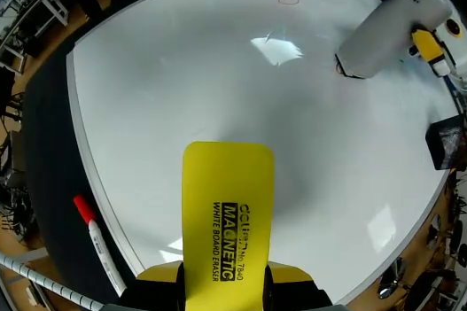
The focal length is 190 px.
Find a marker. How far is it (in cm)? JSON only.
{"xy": [87, 213], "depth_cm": 17.6}
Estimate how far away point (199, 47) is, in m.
0.183
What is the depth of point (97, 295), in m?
0.179
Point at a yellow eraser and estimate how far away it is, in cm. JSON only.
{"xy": [229, 179], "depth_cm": 9.2}
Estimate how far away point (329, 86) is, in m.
0.177
